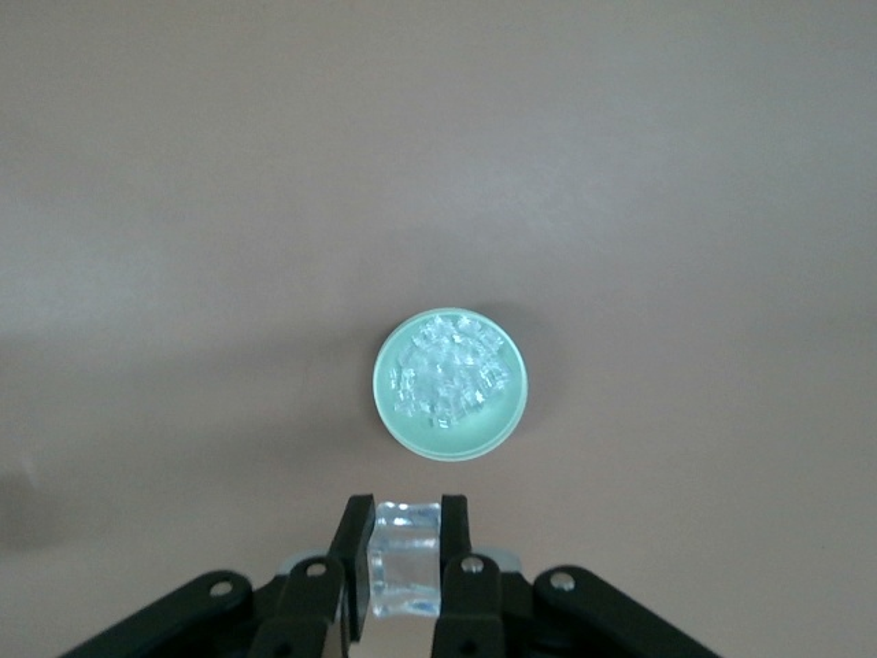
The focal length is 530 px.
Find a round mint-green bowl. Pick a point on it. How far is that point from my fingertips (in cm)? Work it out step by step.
Where the fingertips would meet: at (406, 524), depth ~ 16.4 cm
Round mint-green bowl: at (485, 428), depth ~ 48.1 cm
Ahead = object depth - fingertip depth = 48.1 - 16.4 = 31.7 cm
Right of the fingertips ~ 5.1 cm
Down from the fingertips ~ 2.8 cm
Straight-line distance = sqrt(ahead**2 + right**2 + down**2) = sqrt(31.7**2 + 5.1**2 + 2.8**2) = 32.2 cm
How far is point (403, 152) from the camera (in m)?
0.489
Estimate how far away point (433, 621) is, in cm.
55.1
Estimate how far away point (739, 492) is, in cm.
52.2
